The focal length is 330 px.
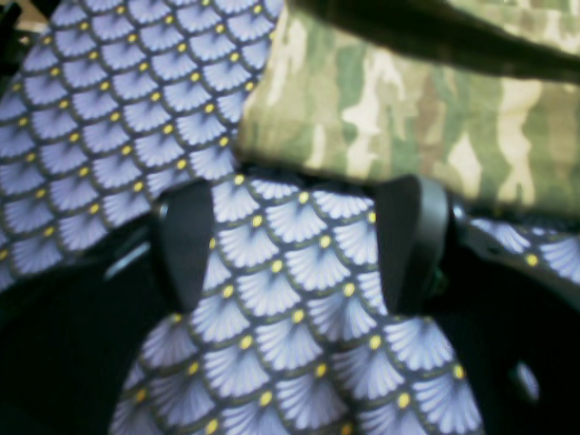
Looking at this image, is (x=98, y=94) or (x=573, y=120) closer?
(x=573, y=120)

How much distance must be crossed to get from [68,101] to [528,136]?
28.3cm

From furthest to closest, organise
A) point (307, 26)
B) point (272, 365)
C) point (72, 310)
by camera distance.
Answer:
point (307, 26)
point (272, 365)
point (72, 310)

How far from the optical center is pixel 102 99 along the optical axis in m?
0.222

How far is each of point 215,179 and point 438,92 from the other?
0.134 m

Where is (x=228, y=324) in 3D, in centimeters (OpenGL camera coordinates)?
(-3.1, -5.3, -16.3)

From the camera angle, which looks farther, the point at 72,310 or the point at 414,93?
the point at 414,93

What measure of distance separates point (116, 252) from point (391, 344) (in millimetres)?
125

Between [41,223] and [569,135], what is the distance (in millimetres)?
297

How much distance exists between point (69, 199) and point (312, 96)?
157mm

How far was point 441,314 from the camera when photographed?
8.5 centimetres

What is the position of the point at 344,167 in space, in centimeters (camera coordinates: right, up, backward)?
(2.9, 2.6, -17.3)

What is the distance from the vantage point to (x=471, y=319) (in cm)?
7.5

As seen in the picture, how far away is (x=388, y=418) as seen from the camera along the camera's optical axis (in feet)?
0.464

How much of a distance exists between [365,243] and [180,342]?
0.342 ft

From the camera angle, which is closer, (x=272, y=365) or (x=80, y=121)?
(x=272, y=365)

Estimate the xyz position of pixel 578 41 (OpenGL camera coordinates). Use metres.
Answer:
(0.162, 0.099, -0.179)

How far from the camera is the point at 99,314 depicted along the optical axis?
0.220ft

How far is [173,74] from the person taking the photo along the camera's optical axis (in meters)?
0.221

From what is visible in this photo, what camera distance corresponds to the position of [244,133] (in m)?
0.181

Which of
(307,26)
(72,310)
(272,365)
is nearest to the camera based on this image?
(72,310)

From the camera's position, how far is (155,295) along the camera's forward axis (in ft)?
0.278

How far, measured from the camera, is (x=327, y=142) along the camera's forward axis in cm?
17.7
